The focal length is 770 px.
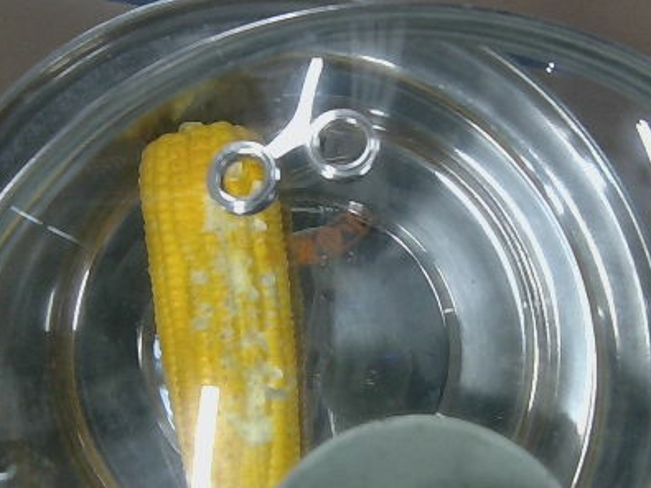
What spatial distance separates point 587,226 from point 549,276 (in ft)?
0.10

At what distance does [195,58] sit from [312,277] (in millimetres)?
101

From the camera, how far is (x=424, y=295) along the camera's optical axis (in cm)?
29.2

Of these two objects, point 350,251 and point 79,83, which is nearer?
point 79,83

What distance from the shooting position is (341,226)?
282mm

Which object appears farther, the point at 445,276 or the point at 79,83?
the point at 445,276

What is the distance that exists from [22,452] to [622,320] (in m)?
0.19

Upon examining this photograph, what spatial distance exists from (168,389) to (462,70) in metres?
0.14

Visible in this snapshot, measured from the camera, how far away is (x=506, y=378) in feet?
0.96

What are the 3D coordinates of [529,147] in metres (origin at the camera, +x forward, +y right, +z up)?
(0.233, 0.063, 0.030)

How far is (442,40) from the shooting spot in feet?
0.70

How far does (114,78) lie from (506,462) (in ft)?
0.49

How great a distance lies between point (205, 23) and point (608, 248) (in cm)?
13.8

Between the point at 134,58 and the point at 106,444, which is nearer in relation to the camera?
the point at 134,58

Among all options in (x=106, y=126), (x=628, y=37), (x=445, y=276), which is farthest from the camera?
(x=628, y=37)

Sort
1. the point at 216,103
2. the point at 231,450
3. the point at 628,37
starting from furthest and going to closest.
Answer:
the point at 628,37 → the point at 231,450 → the point at 216,103

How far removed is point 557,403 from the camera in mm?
272

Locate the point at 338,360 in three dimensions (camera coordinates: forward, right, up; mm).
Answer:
(286, 5, -44)

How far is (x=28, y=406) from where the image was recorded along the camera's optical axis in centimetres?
23.0

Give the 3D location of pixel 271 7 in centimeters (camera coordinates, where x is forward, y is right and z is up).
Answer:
(22.6, -1.6, 6.8)

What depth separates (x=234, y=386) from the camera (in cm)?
26.9

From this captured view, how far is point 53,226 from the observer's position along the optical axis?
22.9 centimetres

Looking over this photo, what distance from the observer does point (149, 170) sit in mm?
257
